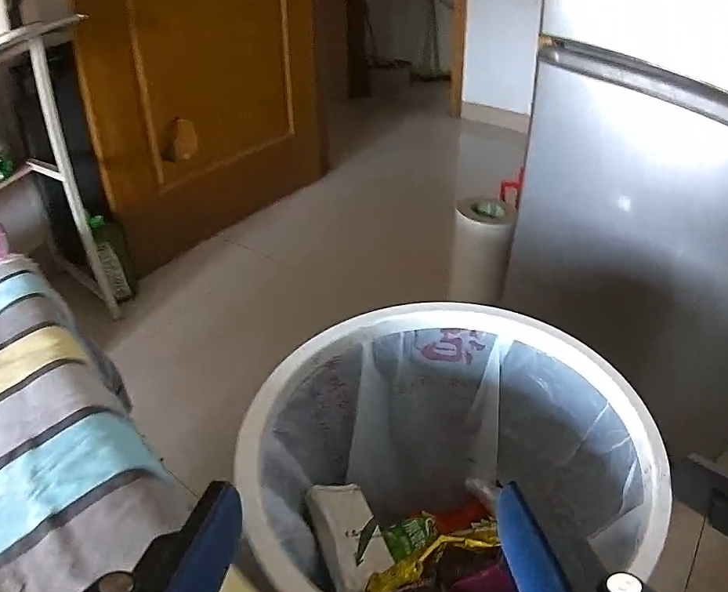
Question: In this picture, how far from the camera is the white round trash bin near [648, 444]?
Answer: Approx. 23.0 centimetres

Question: What's the distance between the wooden door near [201, 20] and the silver fridge near [687, 138]?
Answer: Approx. 112.2 centimetres

Question: In this picture, how far from the camera is the wooden door near [201, 20]?
Answer: Approx. 105.8 centimetres

Question: How far is the white roll near [479, 248] from where the picture was taken?
Answer: Approx. 91.7 centimetres

Question: How far off is the spot at [568, 255] from whoever took this picture?
Answer: Approx. 66.7 centimetres

Question: Could you tell me how far apart the spot at [568, 255] and the white packet near [342, 522] really are?
Answer: Approx. 52.9 centimetres

Question: The spot at [295, 47] is how far from the white roll near [479, 248]?
Answer: Approx. 91.0 centimetres

